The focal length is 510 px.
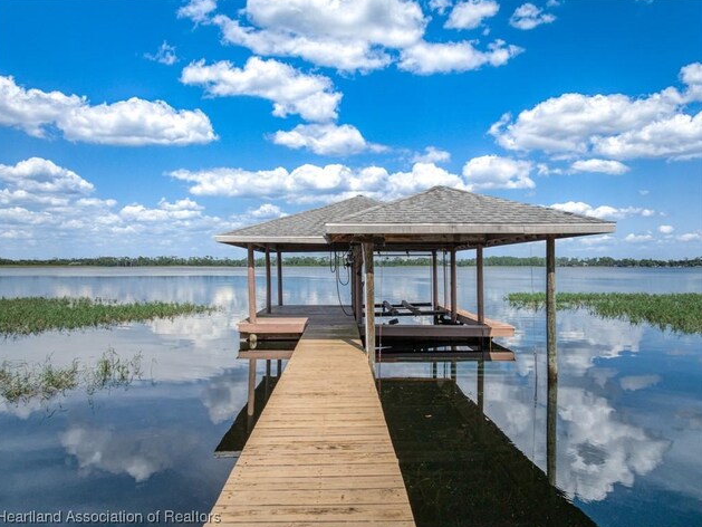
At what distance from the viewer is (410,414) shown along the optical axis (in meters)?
7.94

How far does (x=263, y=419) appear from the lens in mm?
5464

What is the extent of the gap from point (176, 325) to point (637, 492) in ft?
53.2

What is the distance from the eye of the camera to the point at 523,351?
1327cm

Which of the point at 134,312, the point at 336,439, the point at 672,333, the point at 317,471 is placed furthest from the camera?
the point at 134,312

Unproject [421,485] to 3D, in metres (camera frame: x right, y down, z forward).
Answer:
(0.75, 2.37, 5.45)

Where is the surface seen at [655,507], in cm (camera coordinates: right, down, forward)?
(304, 243, 508)

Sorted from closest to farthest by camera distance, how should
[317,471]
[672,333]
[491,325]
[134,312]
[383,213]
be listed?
[317,471] < [383,213] < [491,325] < [672,333] < [134,312]

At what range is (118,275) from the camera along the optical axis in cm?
7345

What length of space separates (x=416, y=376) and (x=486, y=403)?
2169 mm

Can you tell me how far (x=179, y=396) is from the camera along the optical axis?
30.0 feet

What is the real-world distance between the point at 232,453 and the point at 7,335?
13110 millimetres

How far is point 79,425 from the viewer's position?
7.61 m

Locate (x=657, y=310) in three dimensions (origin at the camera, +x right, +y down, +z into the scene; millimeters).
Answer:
(11822, 1827, 19647)

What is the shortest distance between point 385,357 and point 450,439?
5707mm

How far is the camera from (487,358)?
40.4 ft

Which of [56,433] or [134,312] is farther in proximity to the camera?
[134,312]

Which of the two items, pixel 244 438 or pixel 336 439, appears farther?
pixel 244 438

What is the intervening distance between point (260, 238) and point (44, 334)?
8.84m

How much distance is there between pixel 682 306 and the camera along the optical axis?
68.3ft

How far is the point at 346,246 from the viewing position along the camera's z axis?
16313mm

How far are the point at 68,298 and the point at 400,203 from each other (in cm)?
2367

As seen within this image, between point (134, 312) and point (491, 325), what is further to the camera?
point (134, 312)
